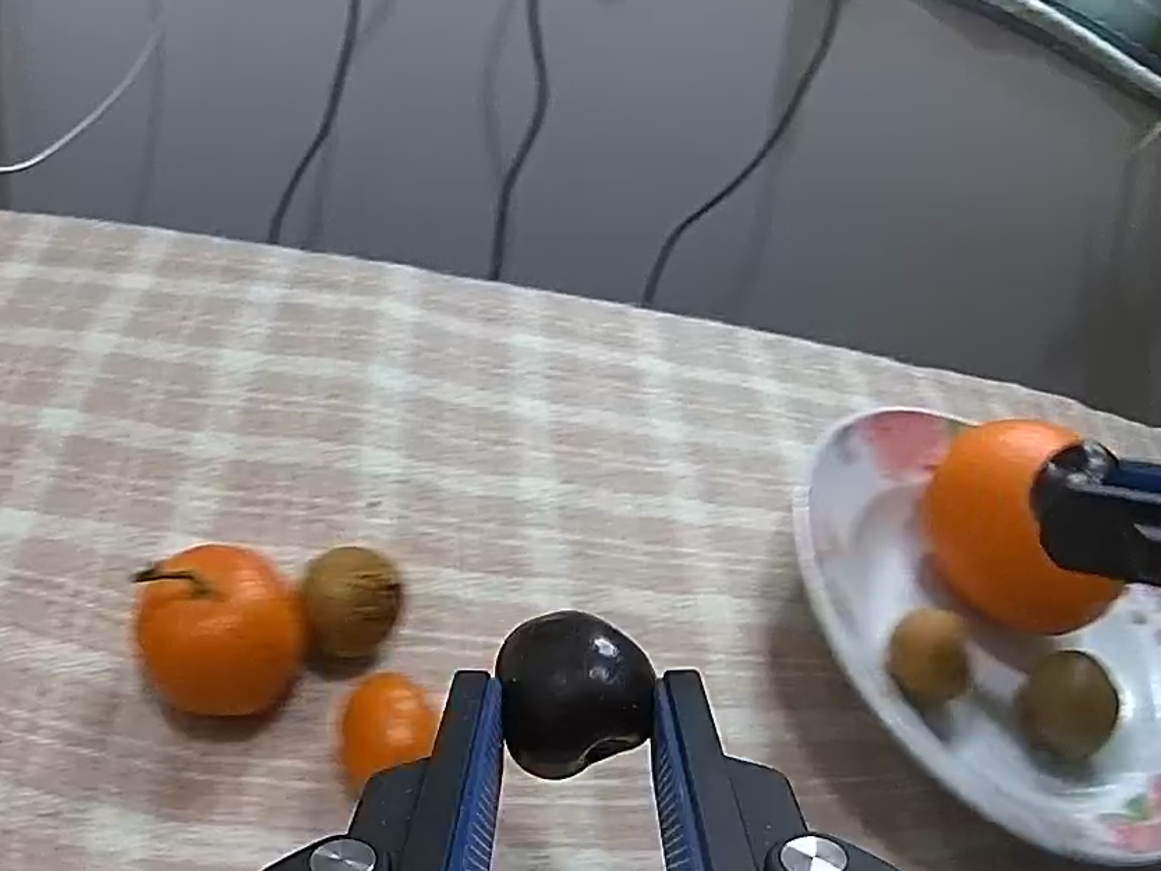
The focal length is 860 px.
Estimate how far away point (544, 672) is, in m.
0.117
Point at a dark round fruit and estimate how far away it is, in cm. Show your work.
Pixel: (574, 680)
Edge pixels: (539, 618), (603, 757)
Span in pixels = sqrt((603 - 539)**2 + (757 - 618)**2) = 153 px
True span ~ 2.2 cm
Depth = focal length * true span / span in pixels = 860 * 2.2 / 153 = 12.4 cm
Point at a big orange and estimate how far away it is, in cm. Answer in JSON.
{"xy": [977, 516], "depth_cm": 24.0}
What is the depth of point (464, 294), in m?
0.319
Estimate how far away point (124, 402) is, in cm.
22.8
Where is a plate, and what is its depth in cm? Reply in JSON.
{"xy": [1147, 800], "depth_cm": 19.9}
